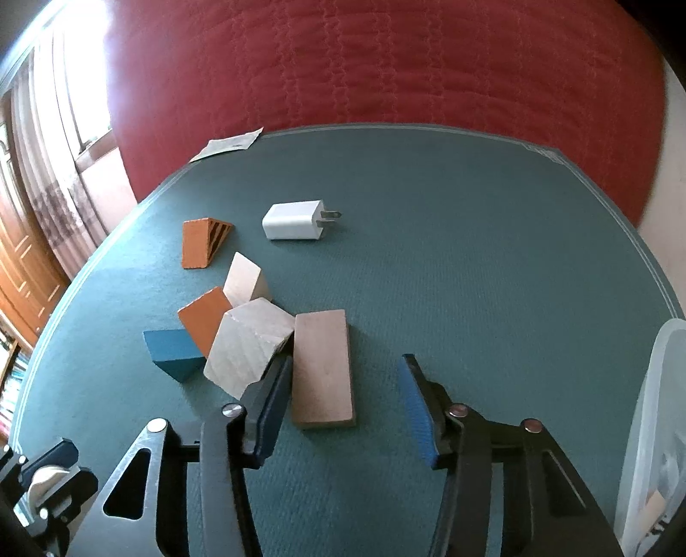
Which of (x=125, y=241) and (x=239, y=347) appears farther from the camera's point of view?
(x=125, y=241)

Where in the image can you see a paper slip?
(227, 144)

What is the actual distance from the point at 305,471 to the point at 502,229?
22.9 centimetres

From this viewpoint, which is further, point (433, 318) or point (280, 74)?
point (280, 74)

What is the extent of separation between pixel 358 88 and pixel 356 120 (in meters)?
0.073

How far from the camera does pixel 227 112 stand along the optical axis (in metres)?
0.472

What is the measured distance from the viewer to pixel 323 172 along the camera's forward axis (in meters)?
0.298

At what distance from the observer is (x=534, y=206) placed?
0.718ft

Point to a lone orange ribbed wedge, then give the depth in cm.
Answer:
[202, 242], 19.8 cm

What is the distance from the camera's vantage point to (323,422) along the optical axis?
0.103 metres

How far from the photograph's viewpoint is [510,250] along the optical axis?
17.8cm

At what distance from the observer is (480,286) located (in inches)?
6.24

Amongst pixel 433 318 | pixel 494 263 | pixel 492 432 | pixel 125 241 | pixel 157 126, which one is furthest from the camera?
pixel 157 126

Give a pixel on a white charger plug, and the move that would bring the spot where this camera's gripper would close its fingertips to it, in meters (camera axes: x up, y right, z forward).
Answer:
(294, 221), offset (0.087, -0.035, 0.063)

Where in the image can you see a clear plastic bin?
[652, 429]

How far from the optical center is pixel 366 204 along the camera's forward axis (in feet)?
0.777

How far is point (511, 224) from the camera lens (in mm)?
200

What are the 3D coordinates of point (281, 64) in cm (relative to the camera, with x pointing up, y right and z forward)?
(45.5, -12.0, 38.4)

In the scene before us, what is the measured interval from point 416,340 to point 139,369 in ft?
0.607

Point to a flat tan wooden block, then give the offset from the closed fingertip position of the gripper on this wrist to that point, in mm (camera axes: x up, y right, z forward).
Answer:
[324, 369], offset (-1, -8, -12)

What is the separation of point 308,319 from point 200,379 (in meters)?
0.076

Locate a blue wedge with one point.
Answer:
[174,354]

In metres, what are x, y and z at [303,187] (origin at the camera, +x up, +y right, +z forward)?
(0.112, -0.041, 0.277)
